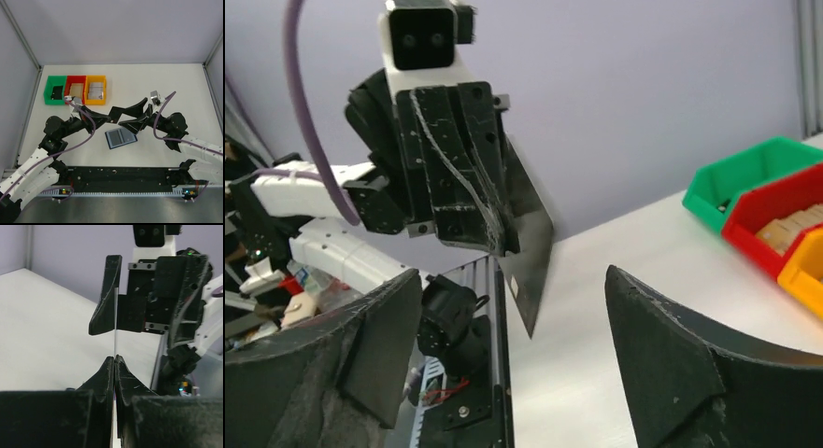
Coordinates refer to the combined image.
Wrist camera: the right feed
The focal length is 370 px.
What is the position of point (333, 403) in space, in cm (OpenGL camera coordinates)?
(-3.8, -3.6, -7.3)

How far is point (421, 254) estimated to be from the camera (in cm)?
81.3

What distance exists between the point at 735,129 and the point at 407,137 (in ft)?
2.45

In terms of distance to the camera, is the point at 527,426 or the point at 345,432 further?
the point at 527,426

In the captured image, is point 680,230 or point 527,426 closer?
point 527,426

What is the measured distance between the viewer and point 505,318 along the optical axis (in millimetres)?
620

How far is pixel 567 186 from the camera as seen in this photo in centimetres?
77.6

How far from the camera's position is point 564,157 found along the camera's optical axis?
748 mm

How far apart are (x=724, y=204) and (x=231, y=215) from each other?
74.5cm

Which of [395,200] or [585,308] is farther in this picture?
[585,308]

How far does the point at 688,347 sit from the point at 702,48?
764 mm

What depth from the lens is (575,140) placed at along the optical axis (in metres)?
0.73

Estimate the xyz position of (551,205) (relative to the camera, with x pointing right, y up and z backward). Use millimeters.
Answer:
(60, 48, -790)

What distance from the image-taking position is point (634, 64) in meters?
0.68

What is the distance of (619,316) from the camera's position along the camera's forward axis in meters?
0.12

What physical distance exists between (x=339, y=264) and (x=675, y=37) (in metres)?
0.68

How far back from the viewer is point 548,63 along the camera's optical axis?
66.6cm
